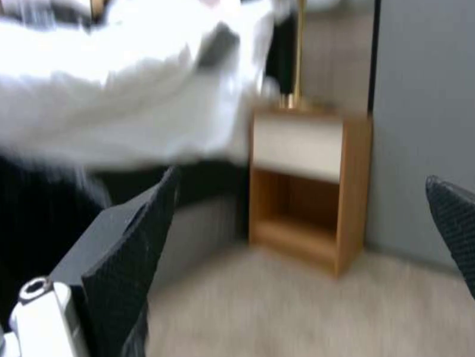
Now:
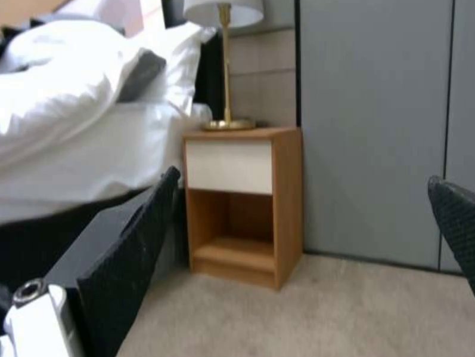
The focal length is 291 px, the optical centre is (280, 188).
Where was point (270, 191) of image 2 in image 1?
[337, 179]
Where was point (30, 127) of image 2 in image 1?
[123, 85]
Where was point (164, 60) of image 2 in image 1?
[239, 35]
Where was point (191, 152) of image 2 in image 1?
[259, 128]
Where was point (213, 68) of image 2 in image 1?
[284, 47]
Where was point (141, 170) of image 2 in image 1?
[212, 139]
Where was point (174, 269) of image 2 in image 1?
[234, 241]
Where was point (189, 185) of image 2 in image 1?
[254, 161]
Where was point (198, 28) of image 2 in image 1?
[273, 8]
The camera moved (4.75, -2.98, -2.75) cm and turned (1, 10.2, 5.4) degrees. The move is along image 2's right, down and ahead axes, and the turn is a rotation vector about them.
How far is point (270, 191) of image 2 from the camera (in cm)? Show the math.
Match in image 1: (337, 179)
Lens distortion: small
With the camera's turn undone = (337, 179) rotated by (-1, -10.2, -5.4) degrees = (284, 181)
Shift in x = 284 − 270 = 14 px
Pixels from centre = 284 − 280 = 4 px
Depth = (focal length × move right − pixels from centre × move ahead) ÷ shift = (291 × 4.75 − 4 × (-2.75)) ÷ 14 = (1382.25 − (-11)) ÷ 14 = 1393.25 ÷ 14 = 99.5 cm
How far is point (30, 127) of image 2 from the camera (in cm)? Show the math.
Match in image 1: (123, 85)
Lens distortion: small, but non-square pixels can throw off triangulation
Depth ≈ 63.3 cm
